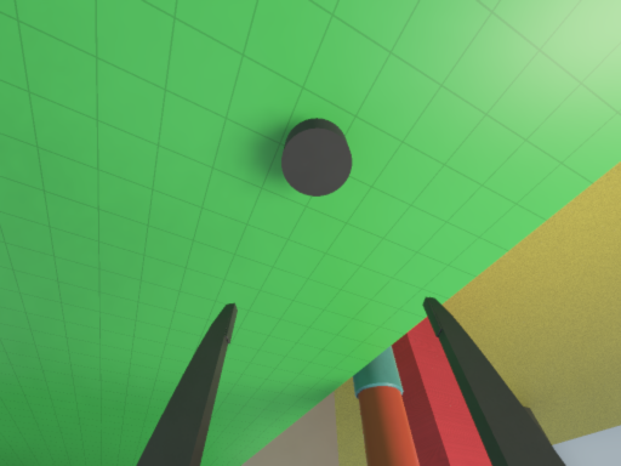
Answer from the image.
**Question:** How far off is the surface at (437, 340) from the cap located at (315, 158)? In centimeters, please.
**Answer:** 155.7 centimeters

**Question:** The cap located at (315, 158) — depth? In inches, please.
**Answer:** 7.9 inches

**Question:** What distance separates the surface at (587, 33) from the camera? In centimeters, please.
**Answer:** 17.8 centimeters

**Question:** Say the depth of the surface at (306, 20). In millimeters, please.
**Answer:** 173 millimeters

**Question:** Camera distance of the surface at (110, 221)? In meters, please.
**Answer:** 0.271 meters

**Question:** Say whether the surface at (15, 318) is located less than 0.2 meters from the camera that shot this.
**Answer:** nope

